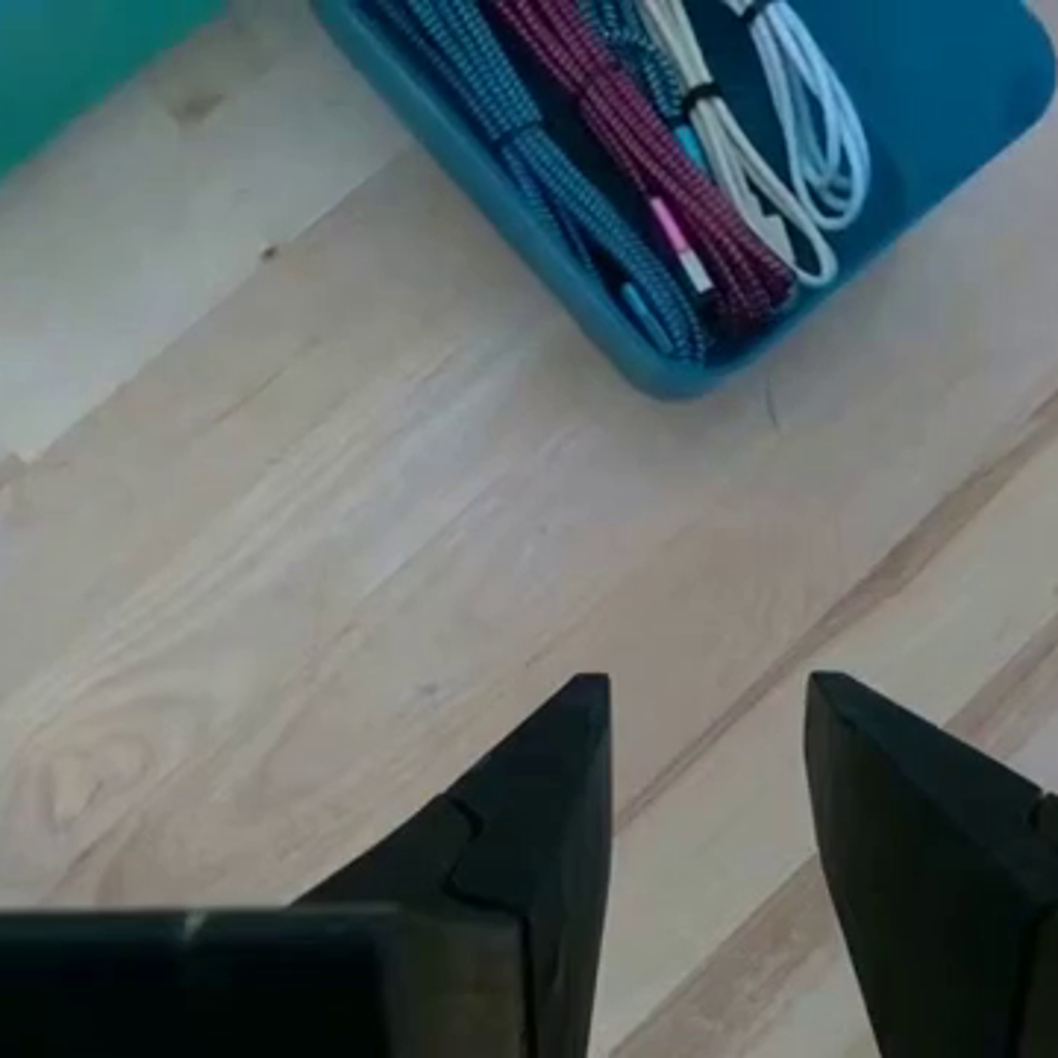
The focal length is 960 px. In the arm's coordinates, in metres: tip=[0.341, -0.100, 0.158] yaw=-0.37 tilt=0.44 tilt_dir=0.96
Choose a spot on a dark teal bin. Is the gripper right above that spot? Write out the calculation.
Dark teal bin: pixel (962, 119)
Where the gripper would land: (592, 651)
Offset right in the image ≈ 0.101 m
Offset up in the image ≈ 0.146 m
Image right, in the arm's axes = (cos(yaw), sin(yaw)) = (cos(-0.37), sin(-0.37)) = (0.932, -0.362)
Image up, in the arm's axes = (-sin(yaw), cos(yaw)) = (0.362, 0.932)
Move = offset right × image right + offset up × image up = 0.101 × (0.932, -0.362) + 0.146 × (0.362, 0.932) = (0.147, 0.100) m
Goal = tip + move = (0.341, -0.100) + (0.147, 0.100) = (0.488, 0.000) m
Distance to move = √(0.147² + 0.100²) = 0.178 m
Lined up (within 0.02 m)? 0.178 ≥ 0.02, so no
